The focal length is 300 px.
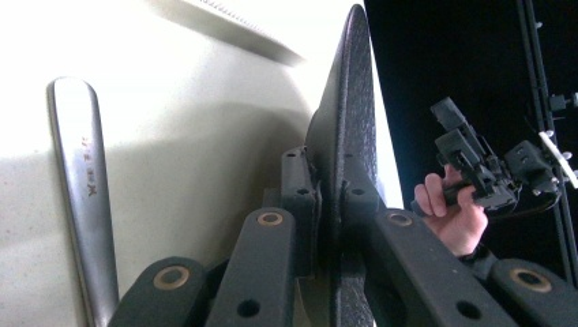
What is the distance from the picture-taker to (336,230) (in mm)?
79

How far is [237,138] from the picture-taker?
0.16 meters

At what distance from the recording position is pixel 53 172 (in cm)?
8.6

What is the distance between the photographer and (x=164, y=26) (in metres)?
0.13

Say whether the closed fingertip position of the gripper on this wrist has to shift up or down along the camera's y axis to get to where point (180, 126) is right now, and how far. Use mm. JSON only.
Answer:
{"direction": "up", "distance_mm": 24}

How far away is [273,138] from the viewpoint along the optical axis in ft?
0.64

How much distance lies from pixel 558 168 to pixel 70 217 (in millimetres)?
406

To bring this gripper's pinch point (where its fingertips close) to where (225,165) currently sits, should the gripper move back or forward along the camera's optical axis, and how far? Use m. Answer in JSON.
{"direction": "forward", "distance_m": 0.037}

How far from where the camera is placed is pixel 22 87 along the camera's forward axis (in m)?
0.08

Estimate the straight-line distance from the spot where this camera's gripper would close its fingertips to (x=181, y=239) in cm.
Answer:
5.9

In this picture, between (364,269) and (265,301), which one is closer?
(265,301)

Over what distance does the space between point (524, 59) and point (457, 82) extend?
19.0cm

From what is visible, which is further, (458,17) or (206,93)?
(458,17)

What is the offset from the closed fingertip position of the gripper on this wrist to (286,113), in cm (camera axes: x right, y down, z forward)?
(-1.1, -4.4, 10.2)

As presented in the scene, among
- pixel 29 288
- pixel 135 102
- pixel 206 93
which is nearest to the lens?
pixel 29 288

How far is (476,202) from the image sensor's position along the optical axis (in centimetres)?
31.5

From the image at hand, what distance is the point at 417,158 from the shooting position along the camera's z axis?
3.663 ft

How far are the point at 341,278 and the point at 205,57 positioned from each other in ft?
0.40

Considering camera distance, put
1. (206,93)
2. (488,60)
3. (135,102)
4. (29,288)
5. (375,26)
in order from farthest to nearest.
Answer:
(375,26) → (488,60) → (206,93) → (135,102) → (29,288)

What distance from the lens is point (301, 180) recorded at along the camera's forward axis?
9.0 cm

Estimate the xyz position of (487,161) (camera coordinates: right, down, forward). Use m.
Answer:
(0.229, -0.003, 0.339)

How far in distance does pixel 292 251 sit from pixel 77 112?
82 mm

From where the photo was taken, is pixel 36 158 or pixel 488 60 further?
pixel 488 60

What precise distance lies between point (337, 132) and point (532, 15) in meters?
1.18

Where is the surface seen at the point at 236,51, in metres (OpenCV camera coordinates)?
(-0.031, -0.066, 0.173)

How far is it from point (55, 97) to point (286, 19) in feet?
0.65

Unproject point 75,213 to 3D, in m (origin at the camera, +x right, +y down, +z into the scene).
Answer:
(-0.064, 0.015, 0.088)
